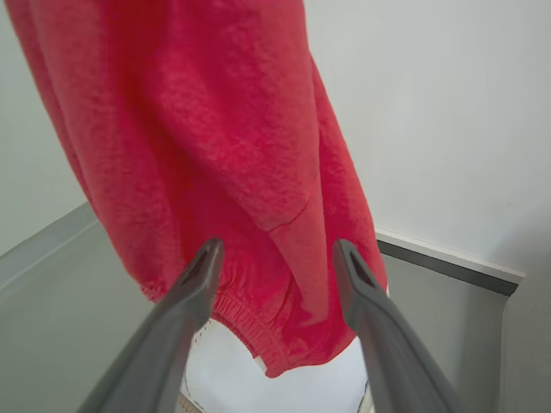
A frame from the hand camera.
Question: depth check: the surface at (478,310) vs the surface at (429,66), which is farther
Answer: surface at (478,310)

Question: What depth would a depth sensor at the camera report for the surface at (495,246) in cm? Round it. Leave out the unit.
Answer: 53

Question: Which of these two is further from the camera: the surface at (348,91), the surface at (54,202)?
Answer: surface at (54,202)

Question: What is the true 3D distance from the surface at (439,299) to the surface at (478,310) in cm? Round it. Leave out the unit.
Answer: 8

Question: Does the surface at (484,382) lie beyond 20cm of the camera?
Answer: Yep

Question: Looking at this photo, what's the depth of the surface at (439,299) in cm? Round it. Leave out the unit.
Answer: 57

